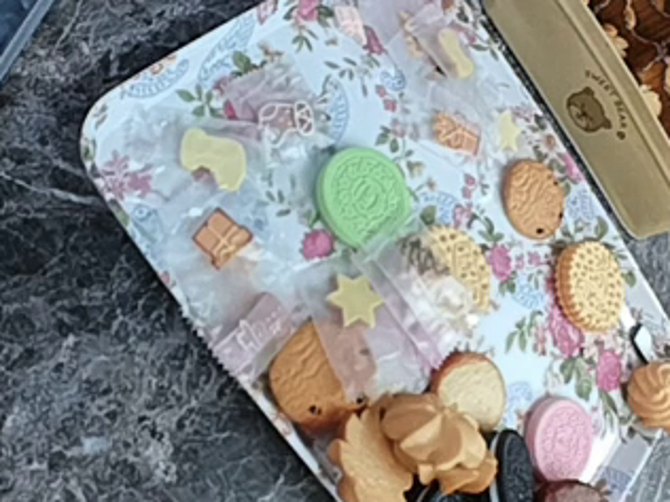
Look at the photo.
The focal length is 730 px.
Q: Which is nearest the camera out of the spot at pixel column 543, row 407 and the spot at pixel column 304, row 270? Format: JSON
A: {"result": "spot at pixel column 304, row 270"}
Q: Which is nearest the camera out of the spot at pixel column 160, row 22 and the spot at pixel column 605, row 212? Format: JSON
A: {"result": "spot at pixel column 160, row 22"}
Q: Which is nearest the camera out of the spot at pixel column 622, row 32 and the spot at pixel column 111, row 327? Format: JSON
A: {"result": "spot at pixel column 111, row 327"}
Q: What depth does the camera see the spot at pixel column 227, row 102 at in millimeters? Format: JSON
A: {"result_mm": 286}
